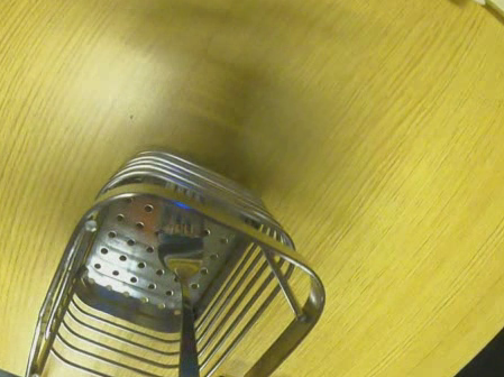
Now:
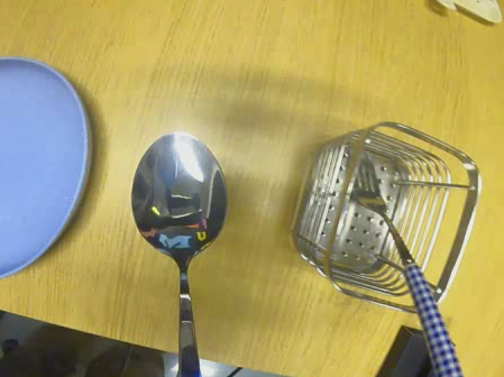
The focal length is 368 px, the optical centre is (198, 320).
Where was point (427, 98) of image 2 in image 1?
[358, 102]
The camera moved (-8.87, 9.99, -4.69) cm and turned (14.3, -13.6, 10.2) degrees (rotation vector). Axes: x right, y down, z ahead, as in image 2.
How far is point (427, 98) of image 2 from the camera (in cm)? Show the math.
Same point in image 1: (358, 102)
Lens distortion: too large to triangulate
Estimated depth ~ 20.2 cm
